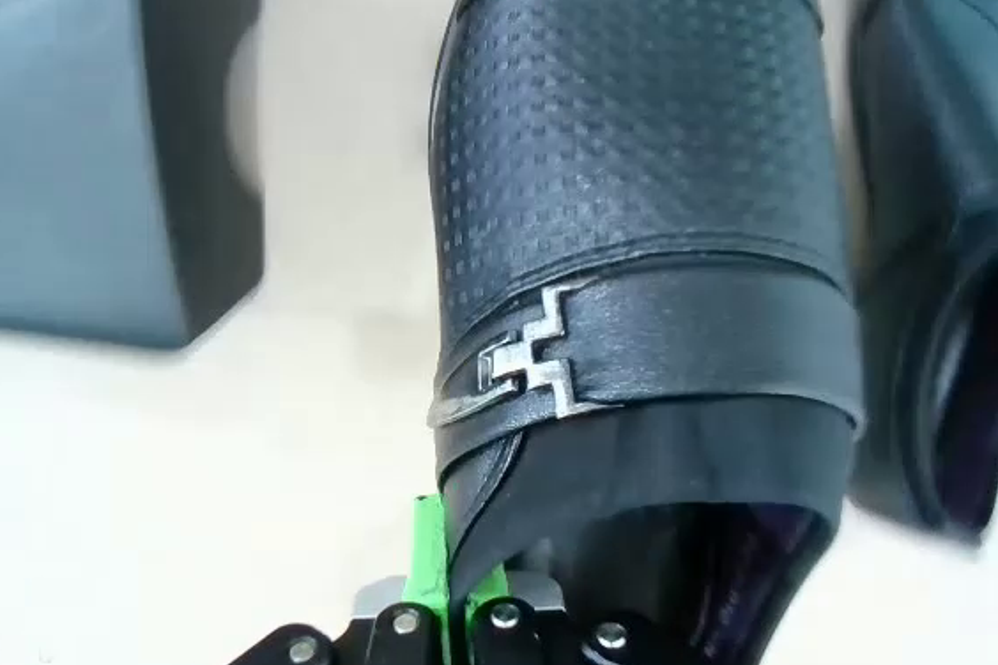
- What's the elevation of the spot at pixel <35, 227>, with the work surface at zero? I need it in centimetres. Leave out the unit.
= 6.7
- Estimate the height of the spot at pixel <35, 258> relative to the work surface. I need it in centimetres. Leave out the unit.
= 6.4
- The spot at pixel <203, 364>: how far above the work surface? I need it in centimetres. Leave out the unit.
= 0.0
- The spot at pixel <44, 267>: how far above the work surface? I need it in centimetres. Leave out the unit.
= 6.3
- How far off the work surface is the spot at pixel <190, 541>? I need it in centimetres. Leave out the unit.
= 0.0
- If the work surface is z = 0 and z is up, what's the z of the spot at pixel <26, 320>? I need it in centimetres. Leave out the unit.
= 5.8
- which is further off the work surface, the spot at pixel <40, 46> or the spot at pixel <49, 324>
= spot at pixel <40, 46>
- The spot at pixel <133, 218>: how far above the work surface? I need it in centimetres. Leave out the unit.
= 6.9
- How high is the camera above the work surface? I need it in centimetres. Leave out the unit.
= 25.6
